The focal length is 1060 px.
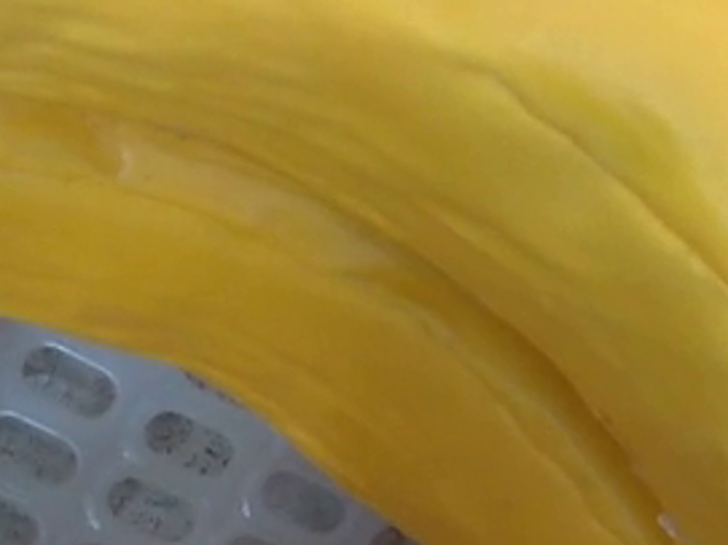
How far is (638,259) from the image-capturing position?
0.253 feet

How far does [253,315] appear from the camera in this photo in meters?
0.102

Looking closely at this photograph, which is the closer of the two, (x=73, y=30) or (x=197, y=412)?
(x=73, y=30)

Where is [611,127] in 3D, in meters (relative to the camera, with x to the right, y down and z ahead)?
(0.017, -0.010, 0.073)

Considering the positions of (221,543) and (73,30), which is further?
(221,543)

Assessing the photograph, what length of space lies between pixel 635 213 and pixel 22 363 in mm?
88

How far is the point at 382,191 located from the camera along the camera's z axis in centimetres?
8.6

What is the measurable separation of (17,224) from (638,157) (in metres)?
0.055

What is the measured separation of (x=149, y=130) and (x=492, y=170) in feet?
0.100

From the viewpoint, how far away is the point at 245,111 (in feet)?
0.272

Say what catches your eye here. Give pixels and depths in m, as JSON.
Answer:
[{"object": "banana", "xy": [455, 307], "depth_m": 0.096}]

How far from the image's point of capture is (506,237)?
0.269ft

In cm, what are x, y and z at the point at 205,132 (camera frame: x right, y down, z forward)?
(-1.2, -1.1, 8.9)

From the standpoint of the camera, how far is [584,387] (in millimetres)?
91

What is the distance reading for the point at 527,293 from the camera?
86mm

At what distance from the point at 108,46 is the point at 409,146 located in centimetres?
2.2

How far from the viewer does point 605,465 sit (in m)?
0.096
